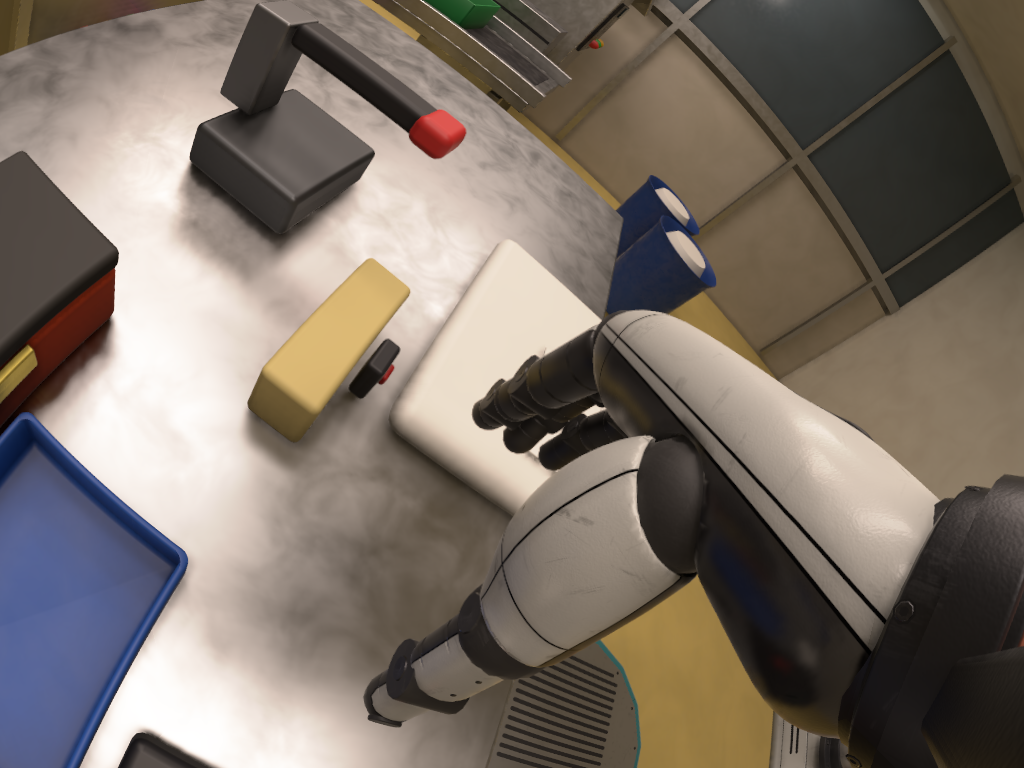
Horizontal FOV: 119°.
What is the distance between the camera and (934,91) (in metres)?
2.20

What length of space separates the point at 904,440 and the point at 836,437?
382.3 centimetres

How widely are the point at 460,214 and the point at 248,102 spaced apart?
1.041 ft

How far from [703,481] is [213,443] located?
0.33m

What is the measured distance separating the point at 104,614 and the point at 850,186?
4.26 meters

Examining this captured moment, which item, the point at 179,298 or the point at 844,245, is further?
the point at 844,245

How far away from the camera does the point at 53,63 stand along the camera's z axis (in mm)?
299

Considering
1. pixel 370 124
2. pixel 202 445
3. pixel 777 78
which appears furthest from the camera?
pixel 777 78

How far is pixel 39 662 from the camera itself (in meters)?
0.15

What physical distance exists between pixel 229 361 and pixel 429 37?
163.1 centimetres

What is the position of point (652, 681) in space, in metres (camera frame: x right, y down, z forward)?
(0.511, 1.081, 1.526)

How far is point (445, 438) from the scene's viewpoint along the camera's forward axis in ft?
1.31

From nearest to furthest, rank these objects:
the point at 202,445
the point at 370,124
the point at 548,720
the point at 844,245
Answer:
the point at 202,445
the point at 370,124
the point at 548,720
the point at 844,245

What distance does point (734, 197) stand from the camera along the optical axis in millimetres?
3352

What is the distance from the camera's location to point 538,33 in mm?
1912

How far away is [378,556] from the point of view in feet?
1.14

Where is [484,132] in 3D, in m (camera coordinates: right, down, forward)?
(-0.050, -0.456, 0.818)

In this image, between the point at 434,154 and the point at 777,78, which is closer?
the point at 434,154

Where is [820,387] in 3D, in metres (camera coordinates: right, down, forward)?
(2.708, 0.031, 3.766)

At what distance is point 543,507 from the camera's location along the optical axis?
0.11 meters

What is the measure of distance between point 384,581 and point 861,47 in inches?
158.21

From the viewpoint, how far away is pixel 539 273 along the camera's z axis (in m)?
0.62

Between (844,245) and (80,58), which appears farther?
(844,245)
